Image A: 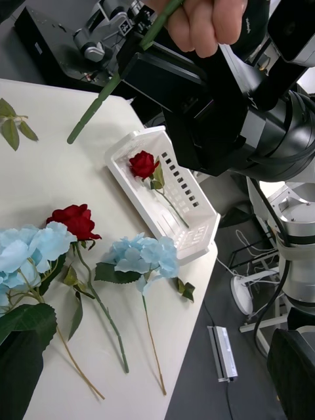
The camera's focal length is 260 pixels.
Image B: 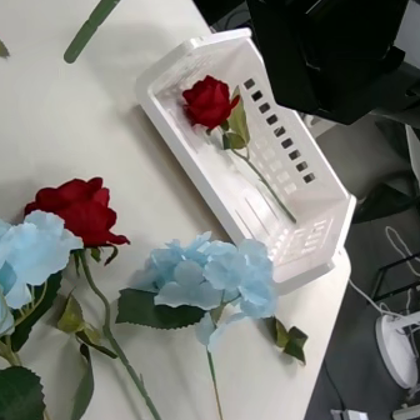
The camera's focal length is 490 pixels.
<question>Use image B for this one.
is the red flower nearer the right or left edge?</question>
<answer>left</answer>
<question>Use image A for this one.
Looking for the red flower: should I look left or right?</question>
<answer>left</answer>
